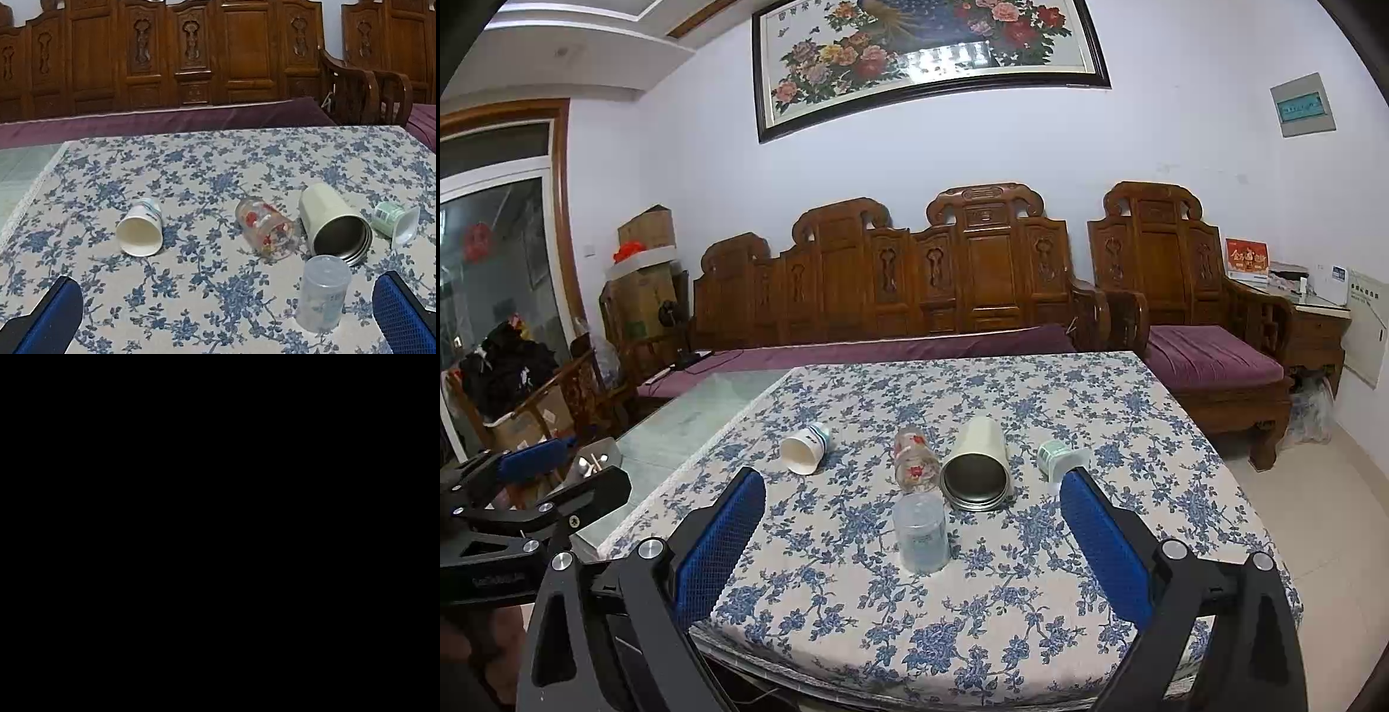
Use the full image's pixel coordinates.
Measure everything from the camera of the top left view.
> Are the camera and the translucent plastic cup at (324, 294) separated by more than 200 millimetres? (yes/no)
yes
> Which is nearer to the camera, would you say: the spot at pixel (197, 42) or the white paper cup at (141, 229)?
That's the white paper cup at (141, 229).
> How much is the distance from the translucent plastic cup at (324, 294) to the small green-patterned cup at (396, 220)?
They're about 21.7 centimetres apart.
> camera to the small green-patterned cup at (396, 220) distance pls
The depth is 50.4 centimetres.
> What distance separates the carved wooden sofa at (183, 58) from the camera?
I'd say 154.5 centimetres.
